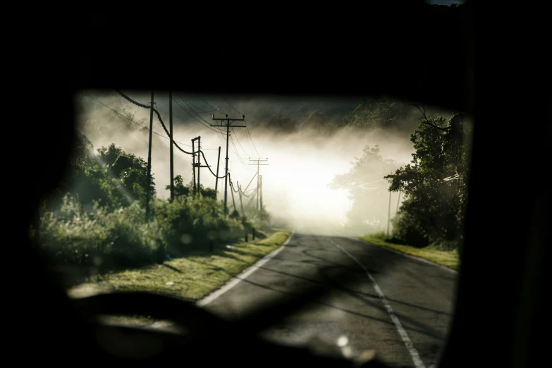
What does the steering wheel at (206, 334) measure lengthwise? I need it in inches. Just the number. 13.8
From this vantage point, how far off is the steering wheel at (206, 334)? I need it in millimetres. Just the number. 854
